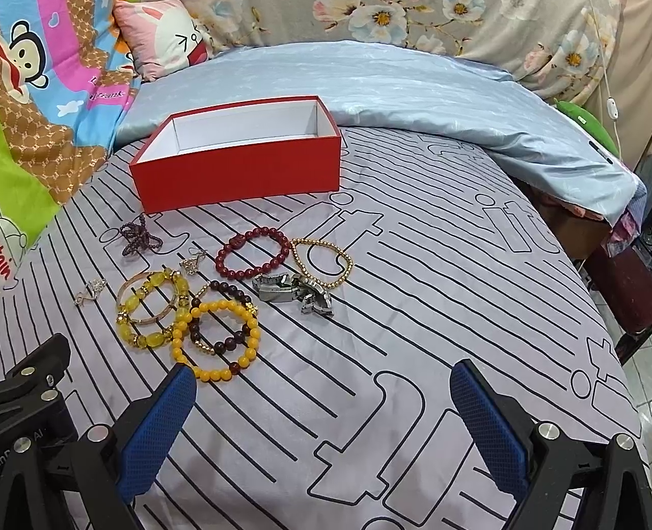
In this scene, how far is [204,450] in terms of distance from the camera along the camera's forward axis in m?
0.155

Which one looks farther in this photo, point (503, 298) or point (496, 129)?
point (496, 129)

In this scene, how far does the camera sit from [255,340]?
20.7cm

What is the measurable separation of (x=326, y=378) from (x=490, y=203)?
0.288 meters

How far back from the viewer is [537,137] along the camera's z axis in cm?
47.2

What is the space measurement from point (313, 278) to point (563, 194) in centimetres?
52.8

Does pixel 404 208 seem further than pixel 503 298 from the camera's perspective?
Yes

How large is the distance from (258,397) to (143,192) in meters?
0.259

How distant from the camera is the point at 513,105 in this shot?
27.57 inches

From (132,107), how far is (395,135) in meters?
0.580

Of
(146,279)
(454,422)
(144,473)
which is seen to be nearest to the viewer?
(144,473)

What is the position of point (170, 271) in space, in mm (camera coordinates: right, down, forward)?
(-134, 4, 250)

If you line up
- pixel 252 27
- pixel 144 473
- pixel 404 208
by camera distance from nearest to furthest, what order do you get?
pixel 144 473 < pixel 404 208 < pixel 252 27

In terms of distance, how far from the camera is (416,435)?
0.165 metres

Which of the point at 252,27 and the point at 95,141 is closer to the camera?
the point at 95,141

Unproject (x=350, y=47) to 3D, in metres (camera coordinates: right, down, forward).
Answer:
(0.091, -0.813, 0.975)

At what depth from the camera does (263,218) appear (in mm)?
310

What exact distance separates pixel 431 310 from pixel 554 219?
517mm

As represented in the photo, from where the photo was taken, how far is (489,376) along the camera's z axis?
0.191 meters

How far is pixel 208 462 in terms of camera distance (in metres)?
0.149

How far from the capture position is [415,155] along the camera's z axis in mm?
422

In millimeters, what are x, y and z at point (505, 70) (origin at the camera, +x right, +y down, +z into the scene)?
(723, -797, 945)

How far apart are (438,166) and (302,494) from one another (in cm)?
40.6
